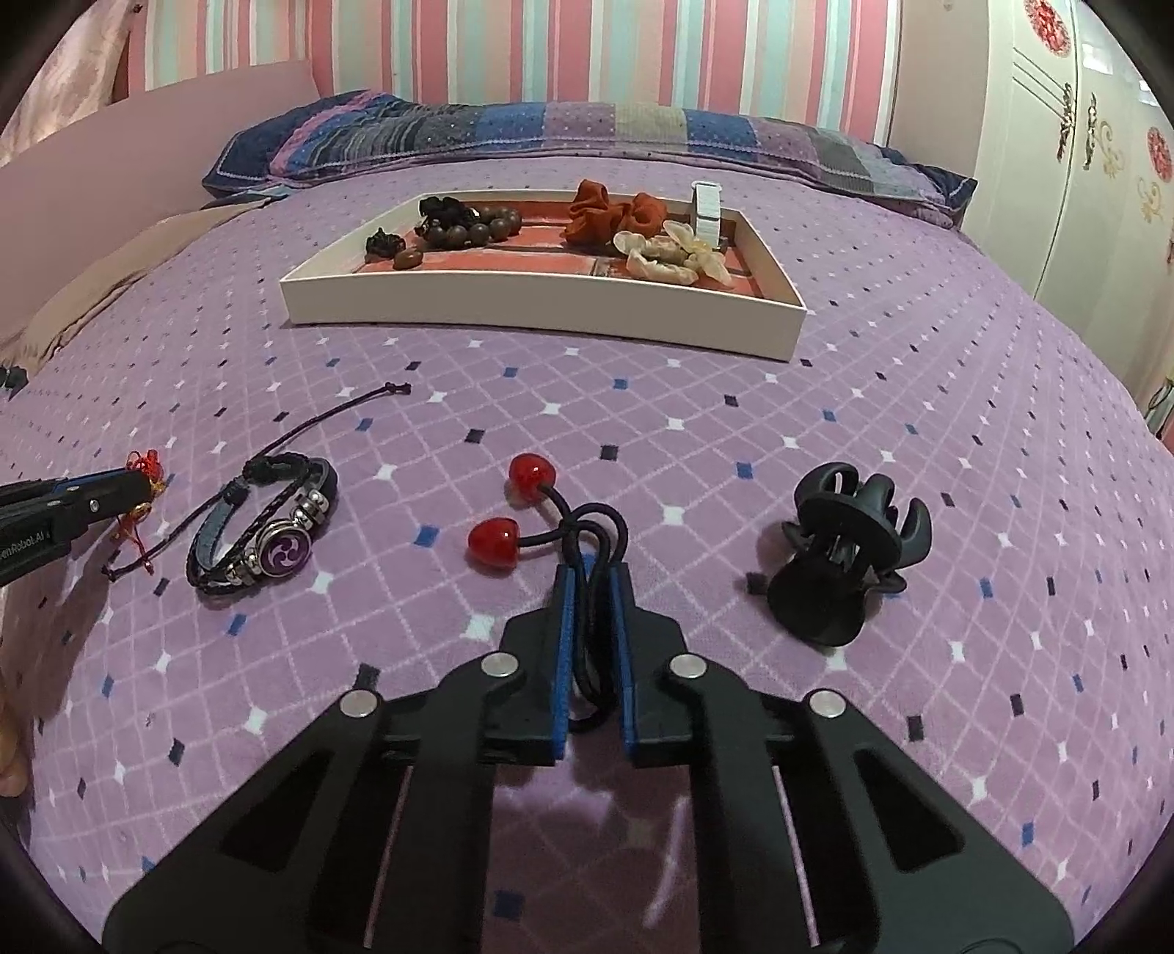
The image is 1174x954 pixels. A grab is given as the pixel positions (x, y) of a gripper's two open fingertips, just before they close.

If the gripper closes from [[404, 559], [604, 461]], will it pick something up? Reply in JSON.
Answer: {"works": true}

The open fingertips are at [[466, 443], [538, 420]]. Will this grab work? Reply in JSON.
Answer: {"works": false, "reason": "misses"}

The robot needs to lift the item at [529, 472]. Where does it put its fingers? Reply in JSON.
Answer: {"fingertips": [[446, 600], [584, 453]]}

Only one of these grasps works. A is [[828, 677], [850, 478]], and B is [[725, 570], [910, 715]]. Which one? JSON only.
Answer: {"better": "A", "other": "slips"}

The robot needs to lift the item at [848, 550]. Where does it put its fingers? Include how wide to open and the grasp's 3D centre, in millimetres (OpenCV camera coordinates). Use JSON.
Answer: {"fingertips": [[753, 494], [916, 627]], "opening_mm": 71, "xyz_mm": [78, 29, 123]}

